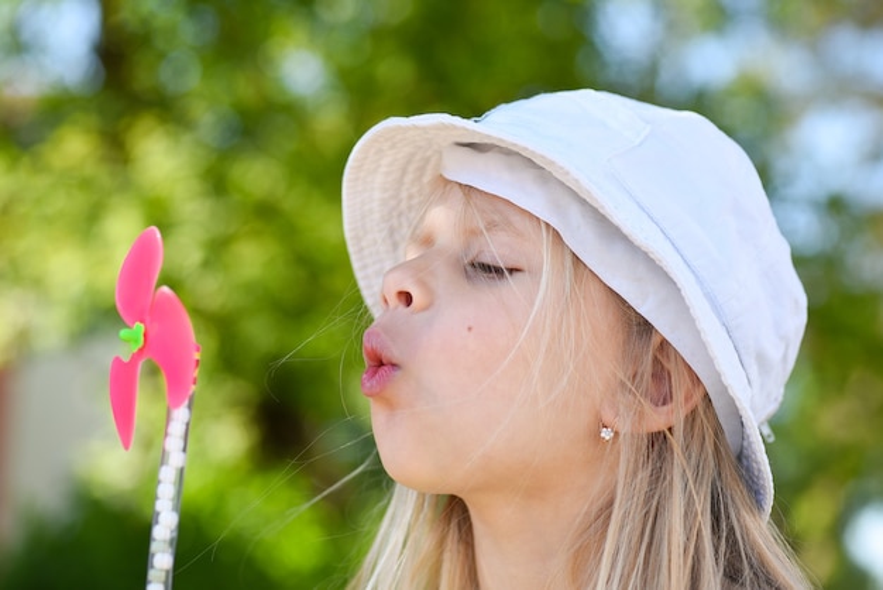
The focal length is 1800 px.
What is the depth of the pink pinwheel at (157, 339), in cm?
62.1
